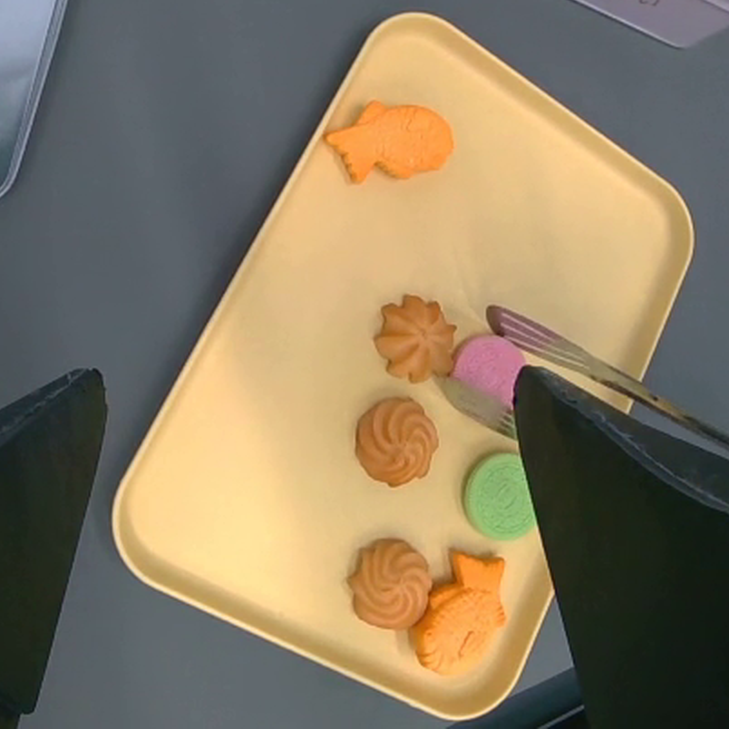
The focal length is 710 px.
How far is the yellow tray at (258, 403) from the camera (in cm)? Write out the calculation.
Physical size ≈ 30.7 cm
Edges: (289, 647), (542, 93)
Size in the image = sqrt((542 - 289)^2 + (647 - 93)^2) = 609 px
Depth = focal length * physical size / size in the image = 710 * 30.7 / 609 = 35.8 cm
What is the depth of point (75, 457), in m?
0.131
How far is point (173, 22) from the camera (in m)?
0.334
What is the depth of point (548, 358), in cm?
37.4
